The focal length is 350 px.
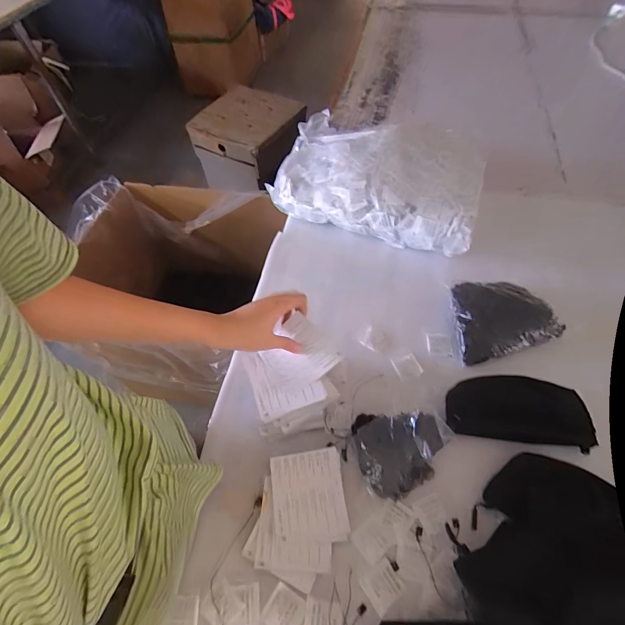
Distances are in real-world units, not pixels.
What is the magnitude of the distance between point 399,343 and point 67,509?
473 mm

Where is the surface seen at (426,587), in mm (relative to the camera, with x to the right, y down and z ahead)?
(130, 313, 397)

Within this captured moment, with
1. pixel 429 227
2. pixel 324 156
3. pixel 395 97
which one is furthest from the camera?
pixel 395 97

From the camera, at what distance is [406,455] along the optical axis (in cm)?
44.0

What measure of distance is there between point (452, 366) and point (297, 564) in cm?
34.9

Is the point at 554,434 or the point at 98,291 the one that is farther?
the point at 554,434

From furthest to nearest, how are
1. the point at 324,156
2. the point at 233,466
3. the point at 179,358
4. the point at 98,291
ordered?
1. the point at 179,358
2. the point at 324,156
3. the point at 233,466
4. the point at 98,291

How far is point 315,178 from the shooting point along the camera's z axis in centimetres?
72.4

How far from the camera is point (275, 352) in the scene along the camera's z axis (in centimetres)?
49.8

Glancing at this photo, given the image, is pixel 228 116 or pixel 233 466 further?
pixel 228 116

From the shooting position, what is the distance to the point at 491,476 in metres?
0.458

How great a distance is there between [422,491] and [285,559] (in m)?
0.190

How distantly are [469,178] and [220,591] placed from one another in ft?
2.420

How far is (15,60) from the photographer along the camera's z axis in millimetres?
1939

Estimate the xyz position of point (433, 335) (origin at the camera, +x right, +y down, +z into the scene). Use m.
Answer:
(0.202, 0.039, 0.580)

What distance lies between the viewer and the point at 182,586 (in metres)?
0.398

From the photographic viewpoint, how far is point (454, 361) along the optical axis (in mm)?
557

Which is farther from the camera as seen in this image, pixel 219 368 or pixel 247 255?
pixel 247 255

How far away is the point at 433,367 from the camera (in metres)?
0.552

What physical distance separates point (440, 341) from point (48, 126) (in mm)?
2631

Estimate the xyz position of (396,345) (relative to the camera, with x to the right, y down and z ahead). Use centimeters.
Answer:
(13.9, 5.4, 57.9)

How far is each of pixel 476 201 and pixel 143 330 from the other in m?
0.591

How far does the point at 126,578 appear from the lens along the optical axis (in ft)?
0.955
